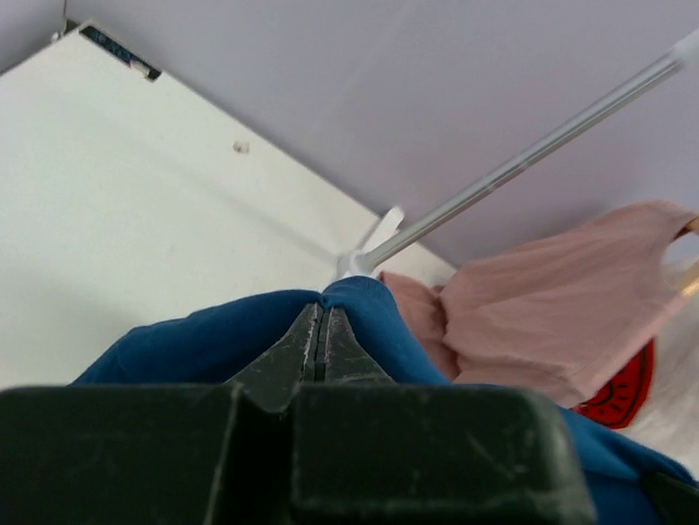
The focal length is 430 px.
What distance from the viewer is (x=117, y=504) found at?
2.9 cm

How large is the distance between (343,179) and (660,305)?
19.69 inches

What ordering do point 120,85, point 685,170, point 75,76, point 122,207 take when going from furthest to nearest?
point 685,170, point 120,85, point 75,76, point 122,207

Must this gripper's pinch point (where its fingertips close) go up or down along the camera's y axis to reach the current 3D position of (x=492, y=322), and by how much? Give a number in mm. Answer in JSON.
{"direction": "down", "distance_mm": 57}

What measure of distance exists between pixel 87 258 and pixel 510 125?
23.33 inches

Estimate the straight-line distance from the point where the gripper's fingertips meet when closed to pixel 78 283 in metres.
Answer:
0.378

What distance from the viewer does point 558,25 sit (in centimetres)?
53.7

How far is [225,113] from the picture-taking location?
682mm

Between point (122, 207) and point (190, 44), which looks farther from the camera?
point (190, 44)

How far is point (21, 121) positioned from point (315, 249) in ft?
1.269

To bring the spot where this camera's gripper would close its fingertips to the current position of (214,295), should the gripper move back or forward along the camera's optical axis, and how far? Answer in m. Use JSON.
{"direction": "forward", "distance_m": 0.359}

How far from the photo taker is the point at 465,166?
2.313ft

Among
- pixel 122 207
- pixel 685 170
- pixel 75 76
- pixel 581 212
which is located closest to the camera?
pixel 122 207

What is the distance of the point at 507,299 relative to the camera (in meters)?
0.634

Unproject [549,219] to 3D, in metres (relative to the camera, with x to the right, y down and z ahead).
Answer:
(0.371, -0.084, 0.758)

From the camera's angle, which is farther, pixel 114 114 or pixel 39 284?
pixel 114 114

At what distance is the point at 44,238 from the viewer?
1.401 ft

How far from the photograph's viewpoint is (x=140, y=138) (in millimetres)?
558

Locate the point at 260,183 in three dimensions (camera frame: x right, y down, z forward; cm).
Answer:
(-12.2, -12.6, 64.9)

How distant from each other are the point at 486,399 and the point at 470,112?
0.672m

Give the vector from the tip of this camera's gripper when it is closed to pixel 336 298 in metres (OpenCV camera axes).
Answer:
(0.004, -0.006, 0.002)

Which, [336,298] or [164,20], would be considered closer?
[336,298]

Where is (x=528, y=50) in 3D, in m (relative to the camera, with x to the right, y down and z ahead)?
(0.248, -0.286, 0.564)

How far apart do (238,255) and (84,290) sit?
18.5cm

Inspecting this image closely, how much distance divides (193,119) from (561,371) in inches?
22.99

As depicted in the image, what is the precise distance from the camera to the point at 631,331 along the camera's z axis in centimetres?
41.0

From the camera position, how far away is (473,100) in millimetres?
622
